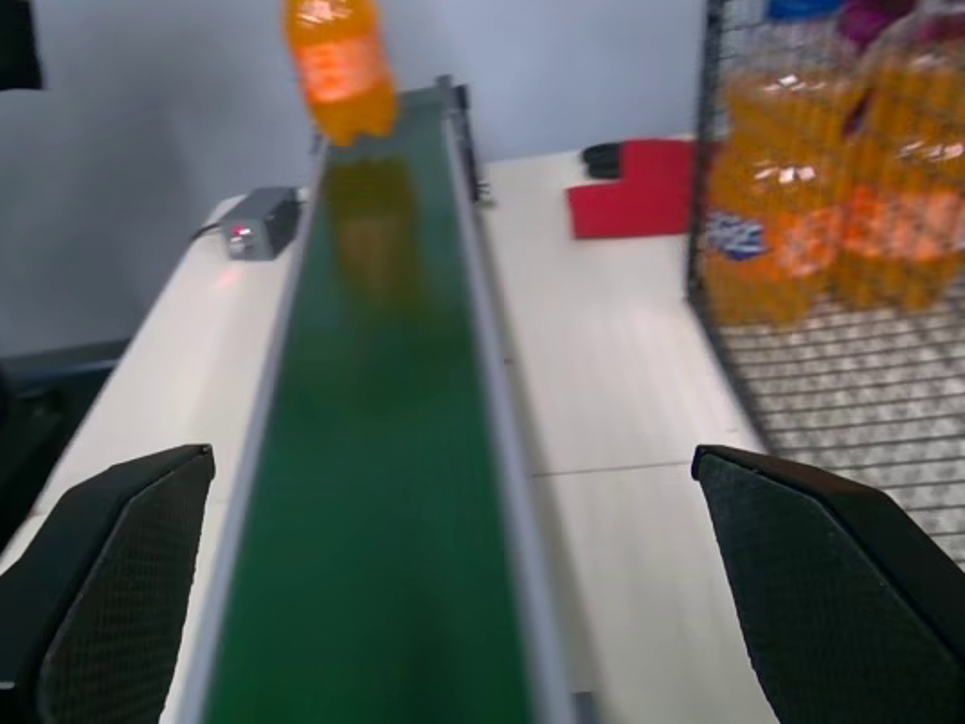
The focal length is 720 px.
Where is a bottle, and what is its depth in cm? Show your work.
Position in the image: (339, 54)
Endpoints: (294, 63), (382, 42)
Apparent size = sqrt((382 - 294)^2 + (63 - 42)^2) = 90 px
Real size ≈ 6.1 cm
Distance from the camera = focal length * real size / apparent size = 720 * 6.1 / 90 = 48.8 cm
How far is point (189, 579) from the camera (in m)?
0.093
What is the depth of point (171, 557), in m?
0.085
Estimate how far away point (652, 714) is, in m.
0.222
